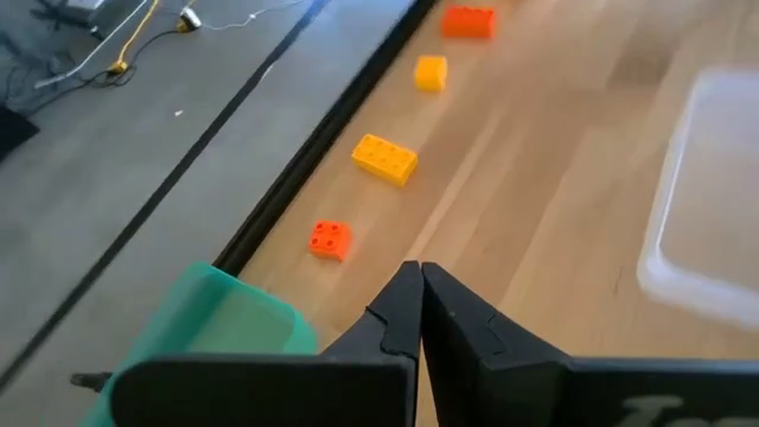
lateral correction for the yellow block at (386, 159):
Left: 0.8 cm
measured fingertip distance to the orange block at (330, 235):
27.3 cm
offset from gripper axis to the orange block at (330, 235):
Left: 6.2 cm, down: 8.9 cm
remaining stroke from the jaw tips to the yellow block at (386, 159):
30.2 cm
